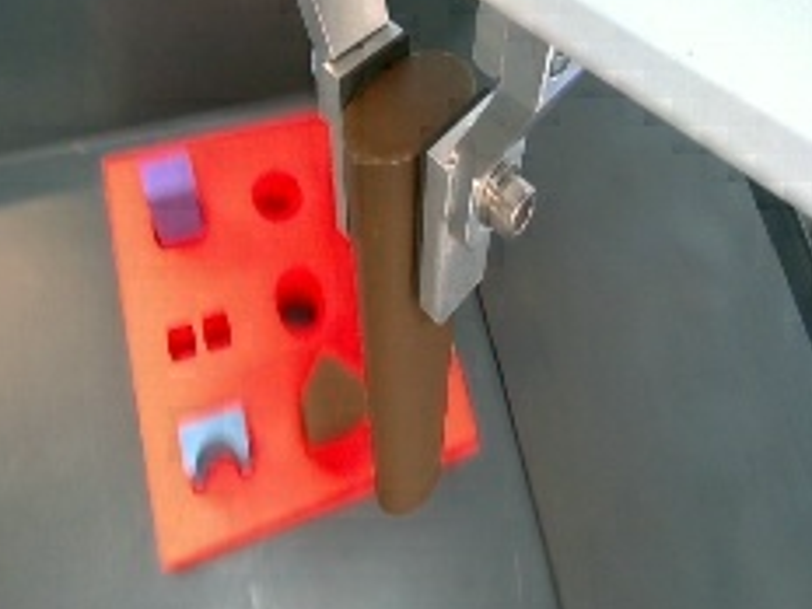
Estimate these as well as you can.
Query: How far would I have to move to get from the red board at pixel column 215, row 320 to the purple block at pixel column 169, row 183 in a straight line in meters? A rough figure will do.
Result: 0.08 meters.
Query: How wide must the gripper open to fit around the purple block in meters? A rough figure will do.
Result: 0.03 meters.
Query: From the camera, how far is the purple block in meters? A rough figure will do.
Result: 0.36 meters.
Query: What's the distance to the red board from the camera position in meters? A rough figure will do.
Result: 0.40 meters.
